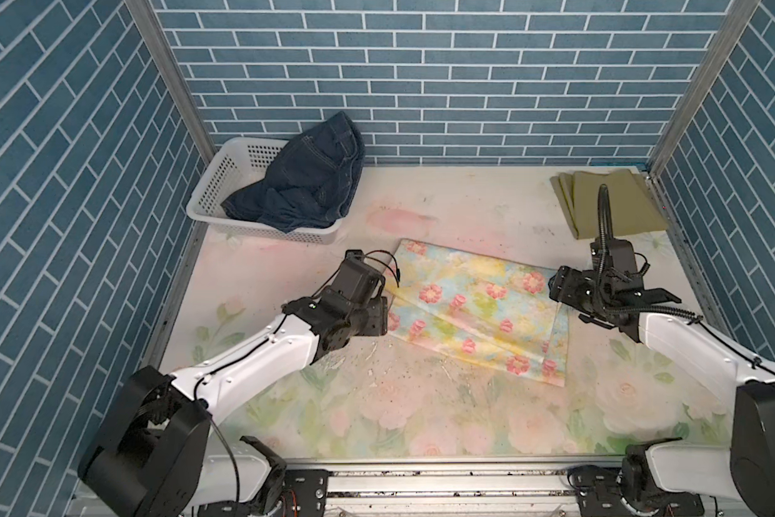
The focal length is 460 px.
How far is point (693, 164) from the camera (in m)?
1.125
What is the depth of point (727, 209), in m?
0.997
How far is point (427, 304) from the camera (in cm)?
96.4
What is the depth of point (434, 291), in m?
0.981
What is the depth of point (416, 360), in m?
0.902
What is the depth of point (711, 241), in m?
1.050
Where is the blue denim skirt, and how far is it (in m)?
(315, 176), 1.165 m
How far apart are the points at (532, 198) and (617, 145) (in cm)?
28.5
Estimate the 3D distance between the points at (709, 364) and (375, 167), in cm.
93.9
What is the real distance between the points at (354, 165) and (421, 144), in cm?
24.5
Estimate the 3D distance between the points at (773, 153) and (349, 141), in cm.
87.2
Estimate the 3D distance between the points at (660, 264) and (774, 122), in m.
0.369
